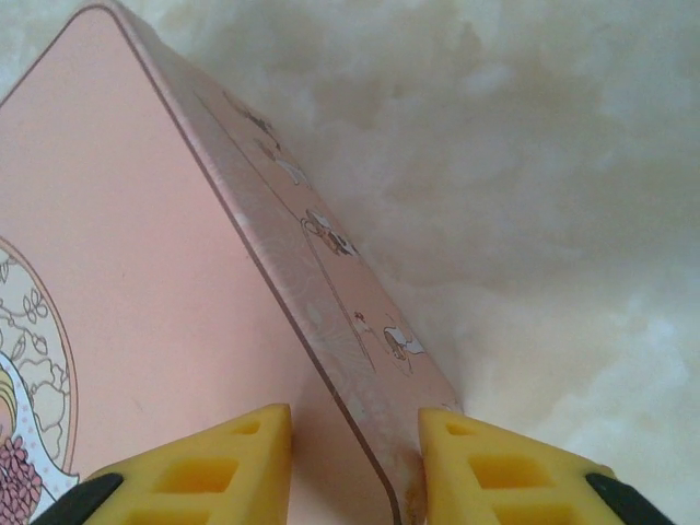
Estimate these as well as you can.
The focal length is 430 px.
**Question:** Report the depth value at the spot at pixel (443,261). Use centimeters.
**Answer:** Maybe 17.0 cm.

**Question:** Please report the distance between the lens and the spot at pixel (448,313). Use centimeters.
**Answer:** Depth: 16.8 cm.

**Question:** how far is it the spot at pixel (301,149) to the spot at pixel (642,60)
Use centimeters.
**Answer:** Around 13.6 cm, point to point.

